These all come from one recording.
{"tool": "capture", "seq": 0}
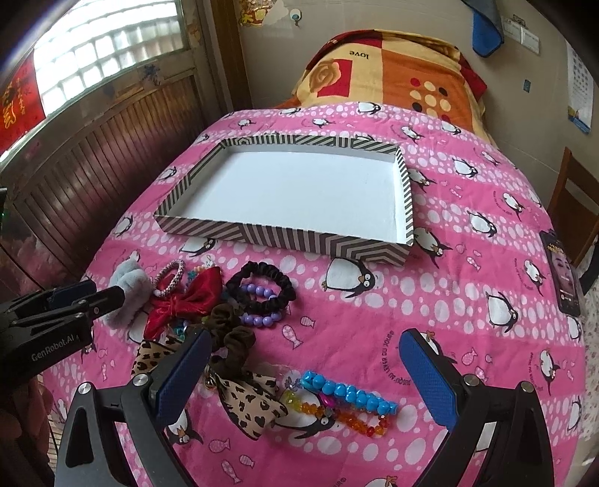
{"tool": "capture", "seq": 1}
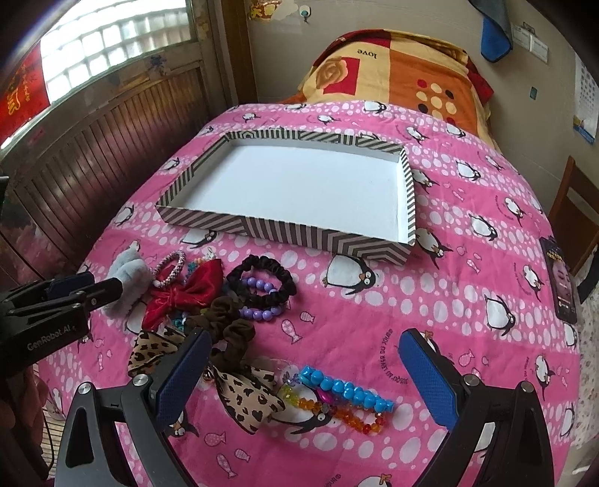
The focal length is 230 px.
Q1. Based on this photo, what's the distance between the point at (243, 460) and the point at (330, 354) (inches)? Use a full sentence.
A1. A string stretched from the point at (243, 460) to the point at (330, 354) would measure 5 inches.

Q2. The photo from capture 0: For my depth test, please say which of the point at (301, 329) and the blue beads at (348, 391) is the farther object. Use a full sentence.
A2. Checking the point at (301, 329) against the blue beads at (348, 391), the farther from the camera turns out to be the point at (301, 329).

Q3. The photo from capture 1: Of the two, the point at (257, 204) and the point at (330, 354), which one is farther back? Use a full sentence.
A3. Of the point at (257, 204) and the point at (330, 354), the camera is farther from the point at (257, 204).

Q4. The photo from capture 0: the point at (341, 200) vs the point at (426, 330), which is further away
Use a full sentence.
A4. Of the pair the point at (341, 200) and the point at (426, 330), the one farther out is the point at (341, 200).

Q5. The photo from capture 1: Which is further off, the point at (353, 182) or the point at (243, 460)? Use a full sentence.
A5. In terms of distance to the camera, between the point at (353, 182) and the point at (243, 460) the larger belongs to the point at (353, 182).

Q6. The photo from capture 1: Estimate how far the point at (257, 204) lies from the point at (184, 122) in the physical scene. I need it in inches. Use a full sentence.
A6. As the crow flies, the point at (184, 122) to the point at (257, 204) is 20 inches.

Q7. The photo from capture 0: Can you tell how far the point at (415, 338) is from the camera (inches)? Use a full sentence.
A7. The camera is separated from the point at (415, 338) by 4 inches.

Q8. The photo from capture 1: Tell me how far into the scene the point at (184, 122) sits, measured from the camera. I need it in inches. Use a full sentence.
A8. The range from the camera to the point at (184, 122) is 21 inches.

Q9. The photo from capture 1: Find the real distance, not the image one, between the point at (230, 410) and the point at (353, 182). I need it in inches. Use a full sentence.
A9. The vector from the point at (230, 410) to the point at (353, 182) has a length of 12 inches.

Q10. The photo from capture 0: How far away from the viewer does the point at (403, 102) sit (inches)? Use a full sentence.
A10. The point at (403, 102) has a depth from the camera of 16 inches.

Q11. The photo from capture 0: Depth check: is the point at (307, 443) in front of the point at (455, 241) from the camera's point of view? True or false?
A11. True

